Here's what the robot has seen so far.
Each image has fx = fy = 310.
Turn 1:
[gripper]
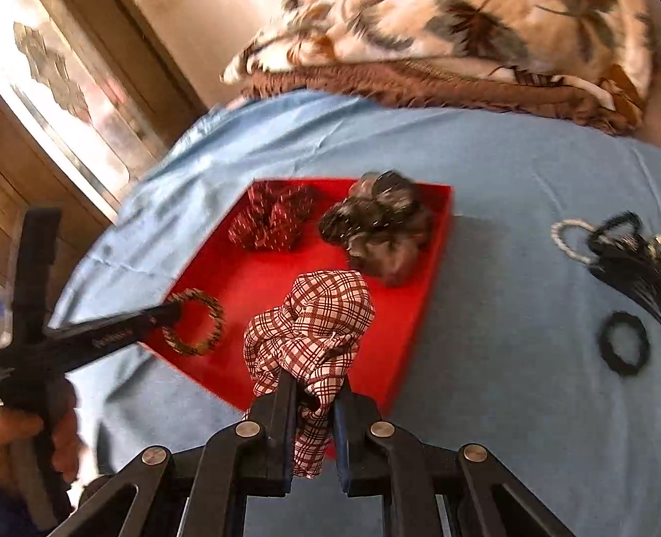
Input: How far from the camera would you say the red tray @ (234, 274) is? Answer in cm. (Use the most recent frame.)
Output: 30.8 cm
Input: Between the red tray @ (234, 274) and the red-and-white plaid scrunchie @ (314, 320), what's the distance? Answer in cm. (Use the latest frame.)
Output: 21.2 cm
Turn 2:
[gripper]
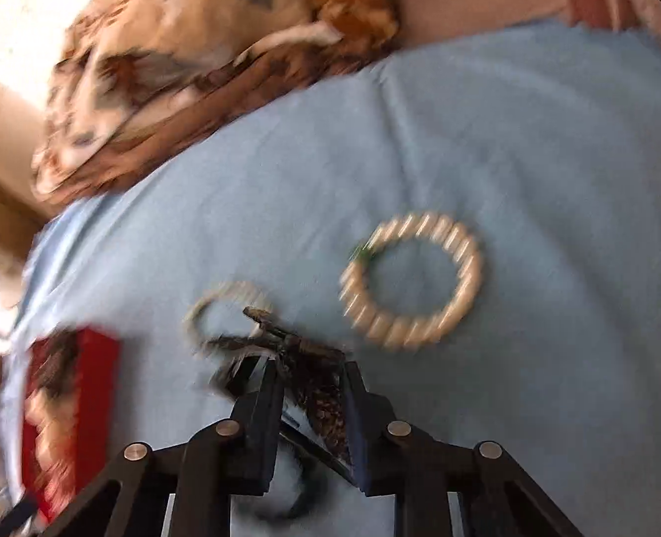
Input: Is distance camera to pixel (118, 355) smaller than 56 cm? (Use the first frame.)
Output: yes
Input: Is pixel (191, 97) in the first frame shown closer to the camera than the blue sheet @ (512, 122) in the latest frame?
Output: no
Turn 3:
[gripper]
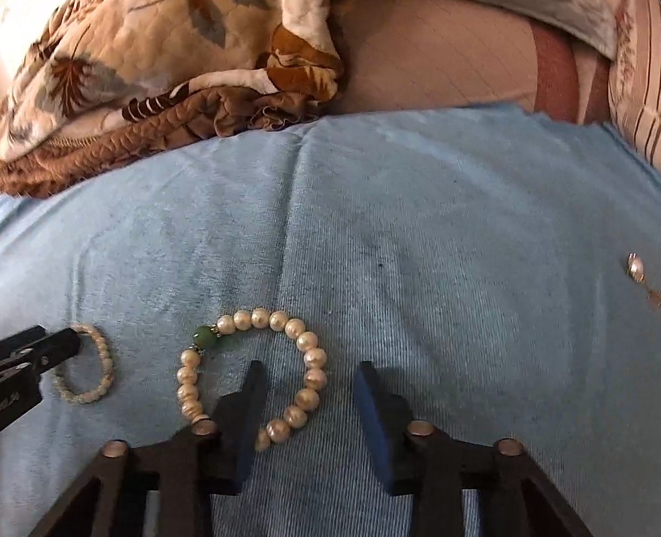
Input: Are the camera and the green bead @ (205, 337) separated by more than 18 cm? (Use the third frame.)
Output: no
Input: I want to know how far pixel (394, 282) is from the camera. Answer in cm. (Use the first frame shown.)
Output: 23.6 cm
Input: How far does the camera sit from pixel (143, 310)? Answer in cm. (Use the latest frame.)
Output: 15.4 cm
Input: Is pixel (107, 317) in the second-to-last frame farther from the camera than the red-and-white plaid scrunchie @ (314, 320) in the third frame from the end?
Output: yes
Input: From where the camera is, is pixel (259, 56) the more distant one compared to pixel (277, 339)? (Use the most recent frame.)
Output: yes
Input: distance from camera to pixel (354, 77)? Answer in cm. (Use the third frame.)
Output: 28.4 cm
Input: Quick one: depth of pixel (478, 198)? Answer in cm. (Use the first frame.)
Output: 27.7 cm
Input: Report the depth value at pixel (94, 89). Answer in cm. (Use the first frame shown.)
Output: 66.2 cm
